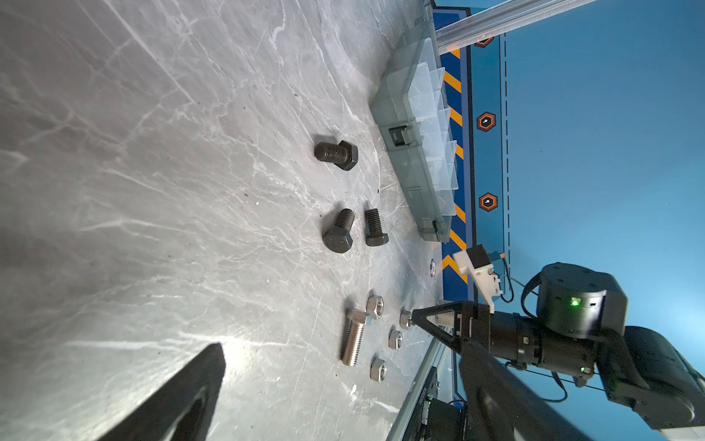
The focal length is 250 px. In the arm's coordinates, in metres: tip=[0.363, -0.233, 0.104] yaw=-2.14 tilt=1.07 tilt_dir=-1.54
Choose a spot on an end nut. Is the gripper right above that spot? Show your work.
End nut: pixel (405, 319)
Going straight down, the gripper lands at: (210, 316)
Gap right in the picture ~ 0.316 m
Gap up in the picture ~ -0.089 m
Picture right, in the arm's axes = (cos(yaw), sin(yaw)) = (cos(-2.14), sin(-2.14)) = (-0.539, -0.842)
Picture up, in the arm's axes = (-sin(yaw), cos(yaw)) = (0.842, -0.539)
Move = gap right * picture right + gap up * picture up = 0.316 * (-0.539, -0.842) + (-0.089) * (0.842, -0.539) = (-0.245, -0.218) m
New position = tip + move = (0.363, -0.233) + (-0.245, -0.218) = (0.118, -0.451) m
Length of the move = sqrt((-0.245)**2 + (-0.218)**2) = 0.328 m
Lined up (within 0.02 m)? 0.328 >= 0.02, so no
